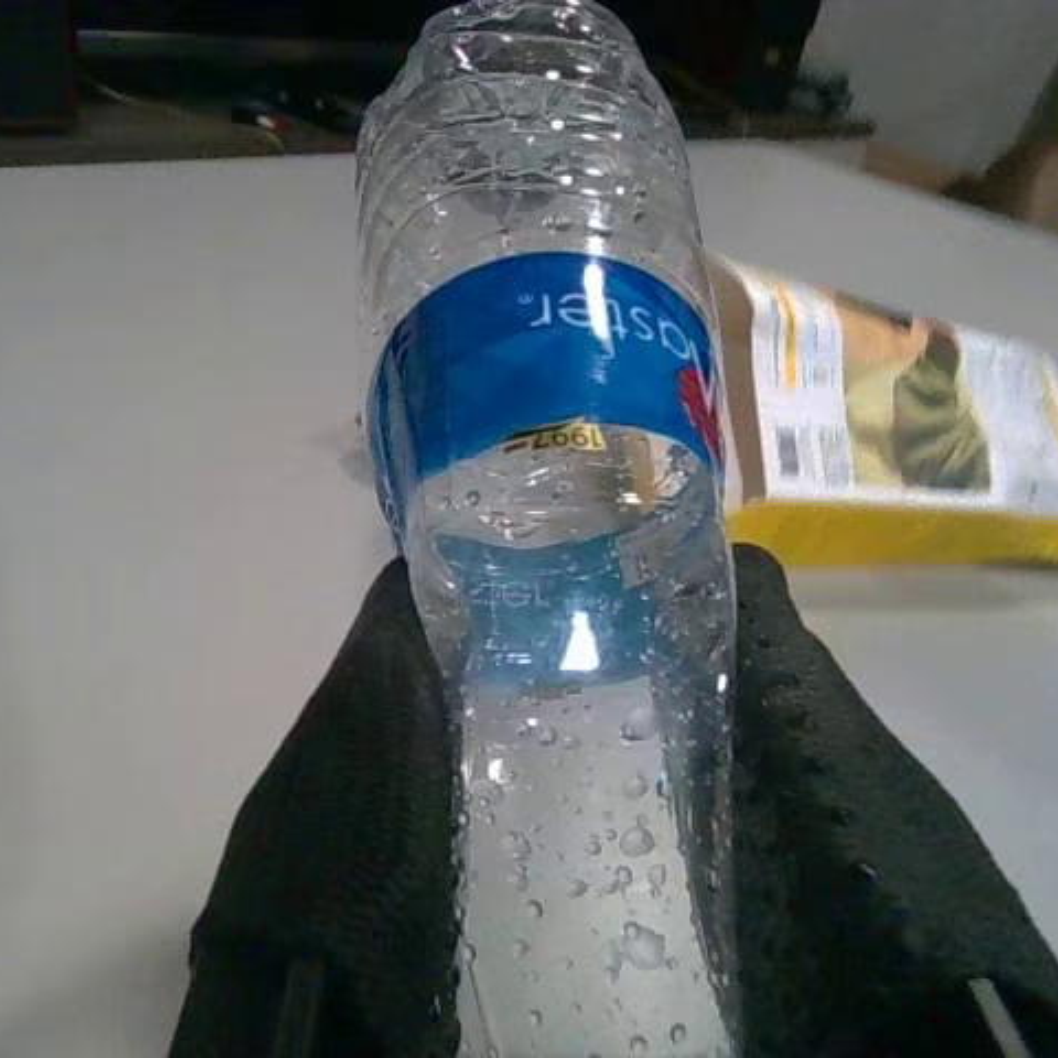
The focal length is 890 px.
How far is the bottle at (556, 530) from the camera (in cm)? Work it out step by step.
Real span ≈ 3.2 cm
Opposite edges: (398, 540), (721, 520)
Span in the image = √((721 - 398)² + (540 - 520)²) = 324 px
Distance from the camera = focal length × real span / span in the image = 890 × 3.2 / 324 = 8.8 cm
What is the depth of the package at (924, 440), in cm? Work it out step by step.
Real span ≈ 8.2 cm
Opposite edges: (924, 318), (924, 560)
Span in the image = 560 - 318 = 242 px
Distance from the camera = focal length × real span / span in the image = 890 × 8.2 / 242 = 30.2 cm
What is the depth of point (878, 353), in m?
0.289
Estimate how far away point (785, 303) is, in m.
0.287
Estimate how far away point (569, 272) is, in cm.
9.5
